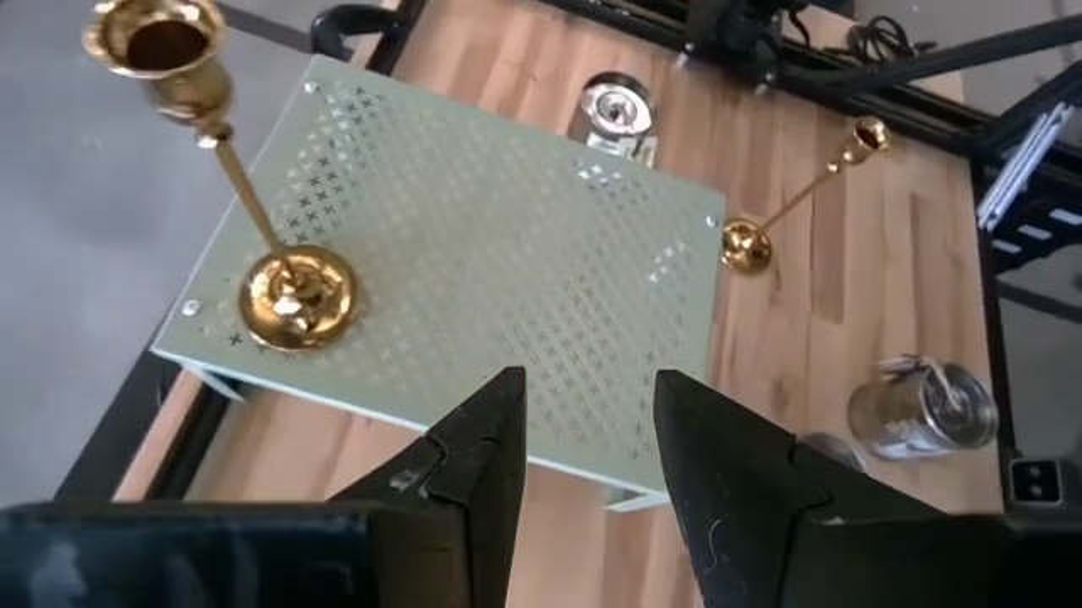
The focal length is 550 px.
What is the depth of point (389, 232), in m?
0.35
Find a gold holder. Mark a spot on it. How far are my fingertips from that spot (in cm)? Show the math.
Where the fingertips would meet: at (595, 404), depth ≈ 11.0 cm
Gold holder: at (746, 242), depth ≈ 58.1 cm
Ahead = object depth − fingertip depth = 58.1 − 11.0 = 47.1 cm
Right of the fingertips ≈ 20.5 cm
Down from the fingertips ≈ -8.9 cm
Total distance = √(ahead² + right² + down²) = √(47.1² + 20.5² + (-8.9)²) = 52.1 cm
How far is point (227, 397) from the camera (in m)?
0.42
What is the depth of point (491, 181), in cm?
37.7
